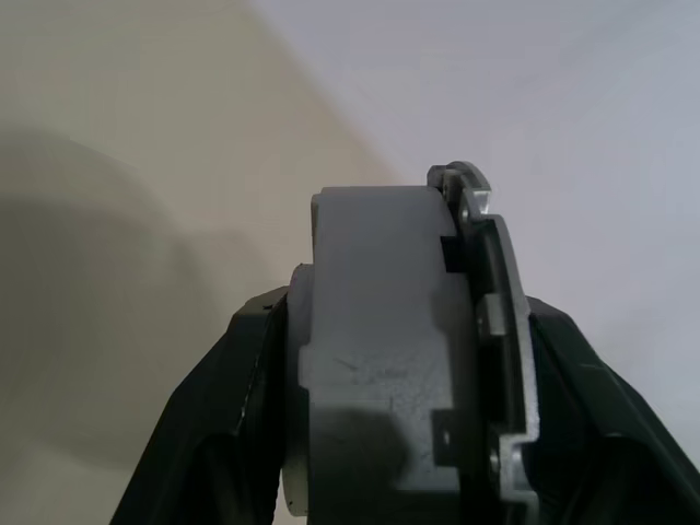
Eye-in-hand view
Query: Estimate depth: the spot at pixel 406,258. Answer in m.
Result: I'd say 0.074 m.
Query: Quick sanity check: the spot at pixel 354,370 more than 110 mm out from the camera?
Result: nope
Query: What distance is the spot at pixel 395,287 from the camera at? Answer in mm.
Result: I'd say 71 mm.
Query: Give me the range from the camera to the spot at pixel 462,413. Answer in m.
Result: I'd estimate 0.062 m.
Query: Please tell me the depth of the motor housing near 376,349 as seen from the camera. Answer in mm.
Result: Estimated at 65 mm.
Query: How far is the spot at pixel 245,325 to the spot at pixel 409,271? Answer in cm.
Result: It comes to 3.0 cm.
